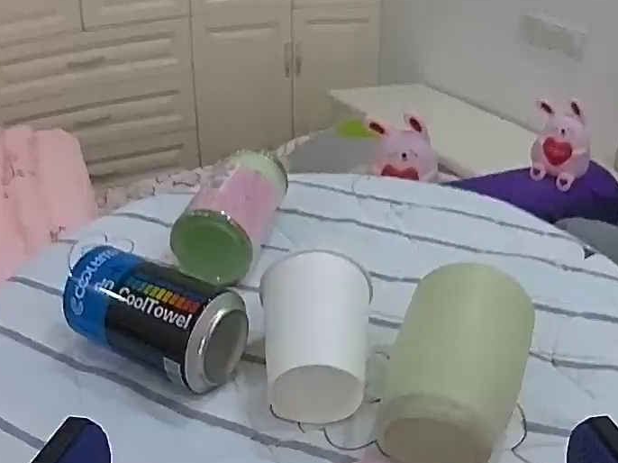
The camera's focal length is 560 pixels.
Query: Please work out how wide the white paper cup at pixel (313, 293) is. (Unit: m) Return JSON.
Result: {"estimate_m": 0.056}
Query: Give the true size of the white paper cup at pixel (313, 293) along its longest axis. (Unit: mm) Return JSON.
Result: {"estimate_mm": 103}
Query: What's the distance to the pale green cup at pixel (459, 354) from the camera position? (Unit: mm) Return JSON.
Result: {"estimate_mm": 267}
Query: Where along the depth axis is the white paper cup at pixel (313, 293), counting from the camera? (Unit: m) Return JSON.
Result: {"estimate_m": 0.317}
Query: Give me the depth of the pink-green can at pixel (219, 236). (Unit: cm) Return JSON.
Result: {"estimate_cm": 40.0}
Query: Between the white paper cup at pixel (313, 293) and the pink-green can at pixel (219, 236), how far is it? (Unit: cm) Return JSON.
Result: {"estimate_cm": 11.6}
